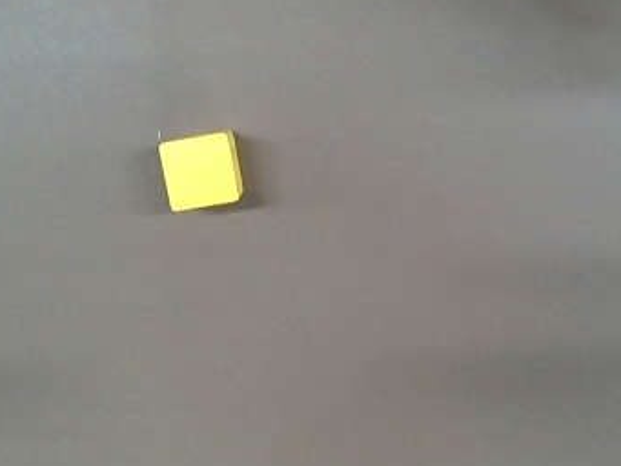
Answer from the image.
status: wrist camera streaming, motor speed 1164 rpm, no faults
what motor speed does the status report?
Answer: 1164 rpm
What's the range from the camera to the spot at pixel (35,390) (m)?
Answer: 0.575 m
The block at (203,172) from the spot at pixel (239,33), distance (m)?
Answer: 0.112 m
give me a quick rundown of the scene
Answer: A single yellow block with rounded corners sits on a plain grey surface. The rest of the surface is empty, with some soft shadows across it. No gripper fingers are visible.
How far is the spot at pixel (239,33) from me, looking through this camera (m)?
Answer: 0.526 m
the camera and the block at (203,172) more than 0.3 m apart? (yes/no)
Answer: yes
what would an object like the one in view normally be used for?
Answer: It looks like a simple toy-style block, normally used for stacking, building or pick-and-place practice.
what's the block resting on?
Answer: The block is resting on a plain grey surface.
